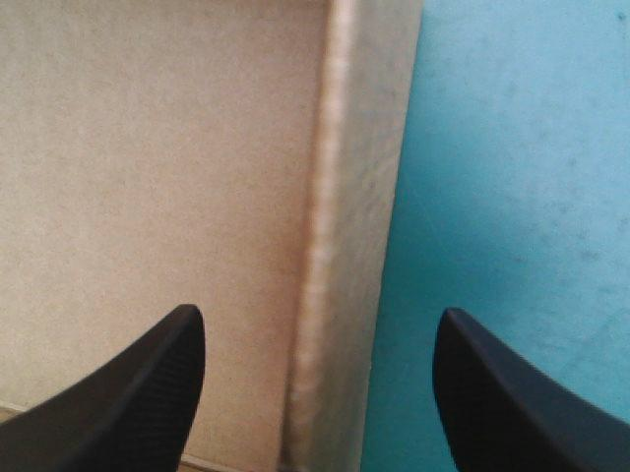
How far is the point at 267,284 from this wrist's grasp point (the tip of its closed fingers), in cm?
5.8

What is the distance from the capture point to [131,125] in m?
0.18

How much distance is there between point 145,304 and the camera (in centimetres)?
19.0

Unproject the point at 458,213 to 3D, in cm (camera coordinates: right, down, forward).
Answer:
(4.7, 0.0, 15.8)

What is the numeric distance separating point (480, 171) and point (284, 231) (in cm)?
6.9

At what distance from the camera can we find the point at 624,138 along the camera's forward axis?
0.473ft

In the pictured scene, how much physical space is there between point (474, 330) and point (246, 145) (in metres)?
0.10

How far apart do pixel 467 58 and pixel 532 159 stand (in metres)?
0.04

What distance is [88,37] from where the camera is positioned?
179mm

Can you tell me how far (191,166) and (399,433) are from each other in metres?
0.12

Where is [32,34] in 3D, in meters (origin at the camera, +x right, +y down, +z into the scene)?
(-0.105, -0.067, 0.184)

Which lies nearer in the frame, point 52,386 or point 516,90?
point 516,90

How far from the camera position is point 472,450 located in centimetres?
9.7

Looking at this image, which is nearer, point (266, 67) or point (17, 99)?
point (266, 67)

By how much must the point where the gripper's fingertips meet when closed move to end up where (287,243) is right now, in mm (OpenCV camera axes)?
(-11, -21, 51)

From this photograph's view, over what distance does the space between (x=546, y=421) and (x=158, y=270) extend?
147 mm

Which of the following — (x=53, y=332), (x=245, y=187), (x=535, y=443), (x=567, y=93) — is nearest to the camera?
(x=535, y=443)

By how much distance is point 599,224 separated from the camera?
14.9cm

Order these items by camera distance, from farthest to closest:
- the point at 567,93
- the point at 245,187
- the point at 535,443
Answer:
the point at 245,187
the point at 567,93
the point at 535,443

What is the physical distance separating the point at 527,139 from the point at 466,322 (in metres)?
0.07

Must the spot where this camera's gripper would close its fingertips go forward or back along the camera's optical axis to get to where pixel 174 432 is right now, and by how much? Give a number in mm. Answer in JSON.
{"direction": "back", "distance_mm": 21}

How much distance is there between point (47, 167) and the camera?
19.1 centimetres

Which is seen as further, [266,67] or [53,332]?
[53,332]

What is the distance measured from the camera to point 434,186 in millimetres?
159

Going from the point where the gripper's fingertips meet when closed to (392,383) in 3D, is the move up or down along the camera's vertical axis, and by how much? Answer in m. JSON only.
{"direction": "down", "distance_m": 0.028}

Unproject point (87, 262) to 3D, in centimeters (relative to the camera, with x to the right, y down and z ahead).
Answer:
(-8.9, 1.9, 19.3)

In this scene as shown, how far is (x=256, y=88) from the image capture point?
16.8 cm
